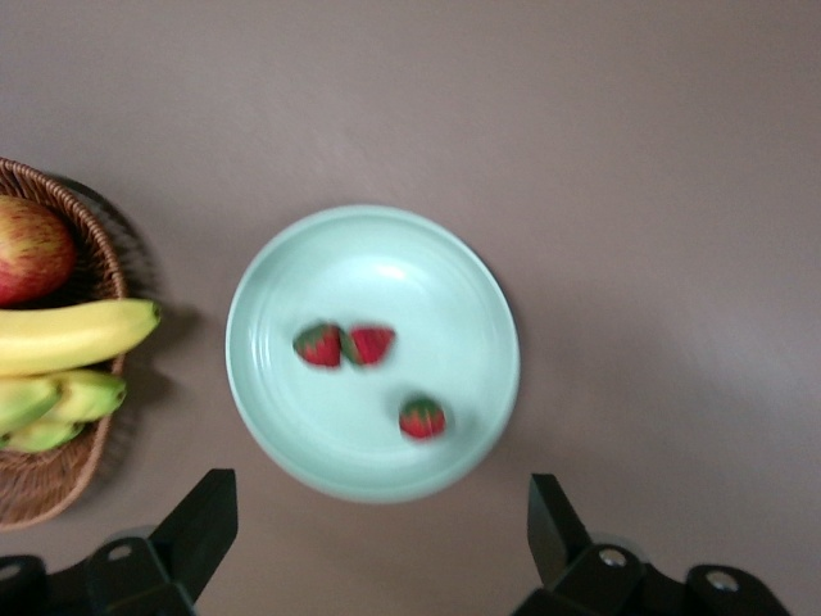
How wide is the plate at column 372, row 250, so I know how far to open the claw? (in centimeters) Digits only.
19.7
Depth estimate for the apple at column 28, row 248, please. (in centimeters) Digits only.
30.5
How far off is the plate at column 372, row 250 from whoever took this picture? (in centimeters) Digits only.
33.9
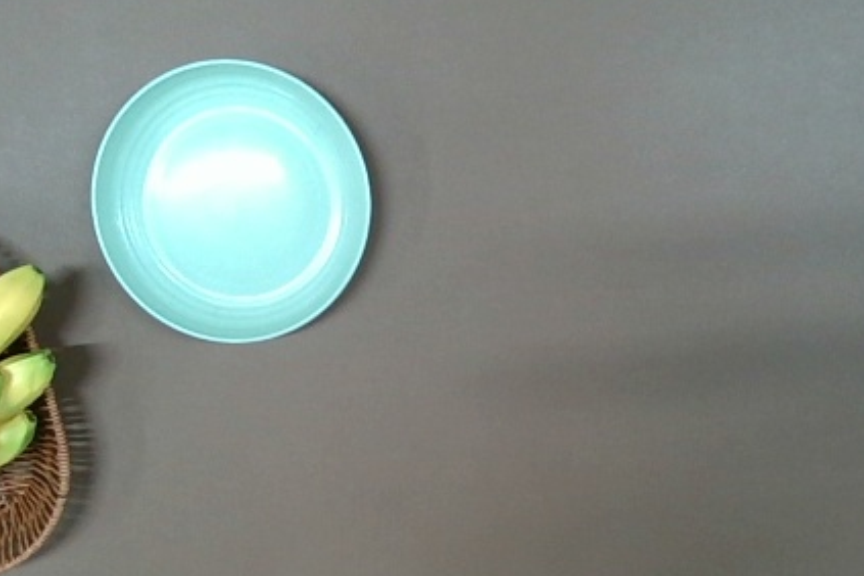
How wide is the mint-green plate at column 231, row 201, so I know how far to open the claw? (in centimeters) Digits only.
19.9
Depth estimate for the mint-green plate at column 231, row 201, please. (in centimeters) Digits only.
57.7
